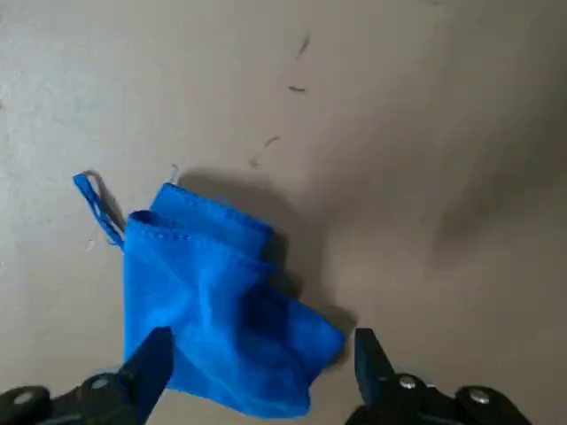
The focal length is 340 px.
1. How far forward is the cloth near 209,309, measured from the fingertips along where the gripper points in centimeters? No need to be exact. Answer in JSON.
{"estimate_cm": 1}
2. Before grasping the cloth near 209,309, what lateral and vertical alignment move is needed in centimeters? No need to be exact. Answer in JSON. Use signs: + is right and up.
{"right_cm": -3, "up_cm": 1}
